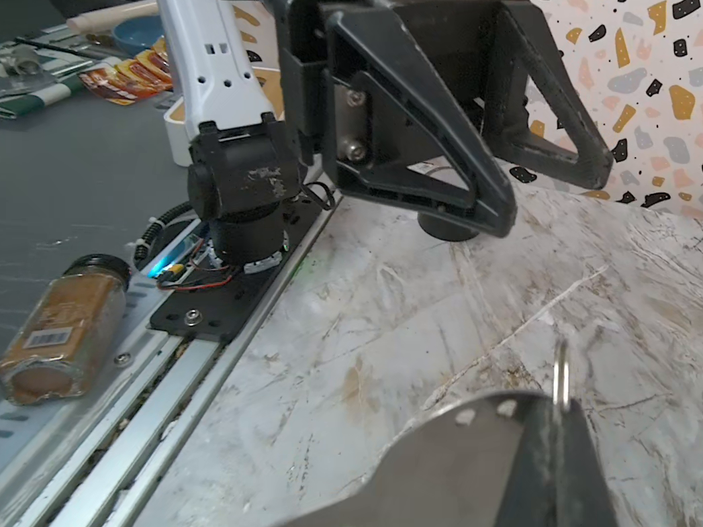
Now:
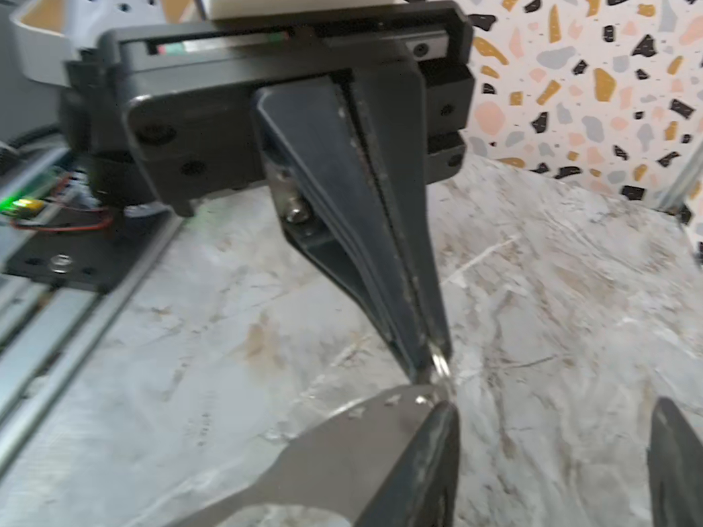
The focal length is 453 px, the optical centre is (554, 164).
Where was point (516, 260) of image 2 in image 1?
[605, 293]
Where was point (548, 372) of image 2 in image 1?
[649, 415]
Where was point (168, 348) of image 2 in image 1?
[276, 393]
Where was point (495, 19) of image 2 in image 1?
[562, 53]
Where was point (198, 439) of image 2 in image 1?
[299, 483]
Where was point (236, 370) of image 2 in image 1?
[333, 414]
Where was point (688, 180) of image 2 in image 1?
out of view
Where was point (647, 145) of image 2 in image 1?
out of view
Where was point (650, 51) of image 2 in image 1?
out of view
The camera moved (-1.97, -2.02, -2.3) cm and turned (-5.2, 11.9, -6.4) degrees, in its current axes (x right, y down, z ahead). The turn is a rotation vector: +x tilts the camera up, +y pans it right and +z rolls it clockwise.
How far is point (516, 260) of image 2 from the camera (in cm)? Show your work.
Match in image 1: (605, 293)
Lens distortion: small, but non-square pixels can throw off triangulation
Depth ≈ 60.6 cm
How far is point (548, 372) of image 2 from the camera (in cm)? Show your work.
Match in image 1: (649, 415)
Lens distortion: small, but non-square pixels can throw off triangulation
Depth ≈ 49.7 cm
